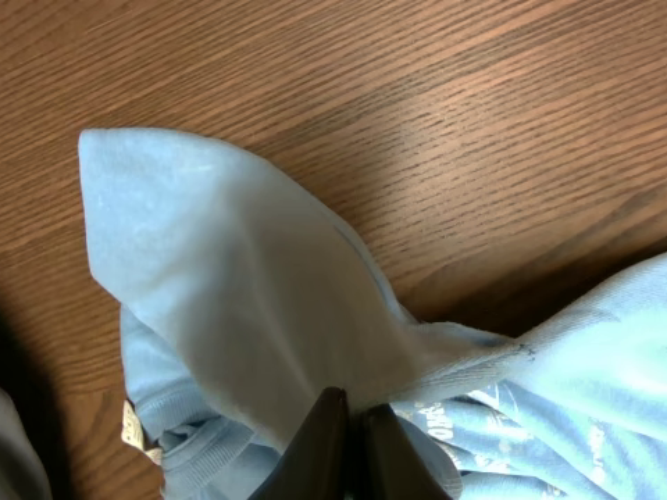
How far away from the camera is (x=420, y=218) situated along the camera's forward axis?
221 millimetres

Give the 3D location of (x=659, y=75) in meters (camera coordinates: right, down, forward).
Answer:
(0.151, -0.081, 0.200)

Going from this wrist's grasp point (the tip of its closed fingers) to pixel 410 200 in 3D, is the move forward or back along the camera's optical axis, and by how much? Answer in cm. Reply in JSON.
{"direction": "forward", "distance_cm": 12.5}

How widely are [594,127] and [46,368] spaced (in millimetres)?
310

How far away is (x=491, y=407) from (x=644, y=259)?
0.105 m

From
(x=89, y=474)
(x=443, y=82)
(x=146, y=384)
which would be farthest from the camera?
(x=89, y=474)

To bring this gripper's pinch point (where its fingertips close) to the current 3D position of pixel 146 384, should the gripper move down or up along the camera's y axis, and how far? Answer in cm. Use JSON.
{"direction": "down", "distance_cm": 3.5}

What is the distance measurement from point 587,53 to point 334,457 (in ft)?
0.712

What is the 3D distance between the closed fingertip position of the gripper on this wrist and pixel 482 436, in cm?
15.4

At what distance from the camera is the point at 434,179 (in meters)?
0.218

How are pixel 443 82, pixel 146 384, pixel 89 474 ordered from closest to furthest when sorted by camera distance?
pixel 443 82, pixel 146 384, pixel 89 474

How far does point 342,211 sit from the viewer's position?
22.4cm

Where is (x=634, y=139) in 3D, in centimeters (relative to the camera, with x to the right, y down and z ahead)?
(14.3, -5.2, 20.6)

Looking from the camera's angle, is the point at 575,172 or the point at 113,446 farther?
the point at 113,446

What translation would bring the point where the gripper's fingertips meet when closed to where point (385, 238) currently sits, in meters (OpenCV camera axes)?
(0.022, -0.040, 0.129)

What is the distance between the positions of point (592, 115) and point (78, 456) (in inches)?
12.82

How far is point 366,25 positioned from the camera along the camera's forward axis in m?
0.210

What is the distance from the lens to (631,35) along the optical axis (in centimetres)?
19.9

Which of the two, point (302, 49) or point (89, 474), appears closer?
point (302, 49)

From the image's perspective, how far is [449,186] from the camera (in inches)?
8.56

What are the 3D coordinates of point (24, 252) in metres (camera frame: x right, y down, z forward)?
(-0.162, 0.001, 0.243)

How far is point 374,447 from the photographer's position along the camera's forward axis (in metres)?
0.068

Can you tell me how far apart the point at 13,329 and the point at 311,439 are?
9.80 inches

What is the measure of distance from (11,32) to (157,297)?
0.147 meters

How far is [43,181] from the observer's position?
0.236 metres

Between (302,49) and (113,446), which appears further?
(113,446)

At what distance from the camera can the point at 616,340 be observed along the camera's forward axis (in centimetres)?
20.9
